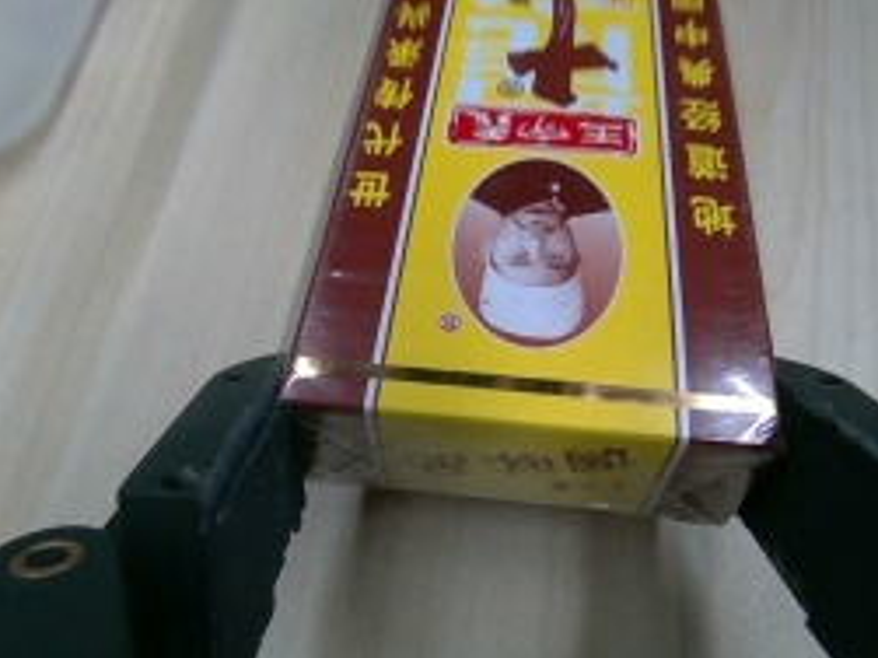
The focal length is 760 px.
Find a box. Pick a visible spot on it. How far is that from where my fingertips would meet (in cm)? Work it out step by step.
Where the fingertips would meet: at (519, 411), depth: about 11.4 cm
Box: at (533, 358), depth: about 8.1 cm
Forward = object depth - fingertip depth = 8.1 - 11.4 = -3.3 cm
Right of the fingertips: about -0.1 cm
Down from the fingertips: about -0.8 cm
Straight-line distance = sqrt(forward^2 + right^2 + down^2) = sqrt((-3.3)^2 + (-0.1)^2 + (-0.8)^2) = 3.4 cm
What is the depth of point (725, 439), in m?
0.077
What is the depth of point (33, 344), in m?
0.135
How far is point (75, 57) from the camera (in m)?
0.165
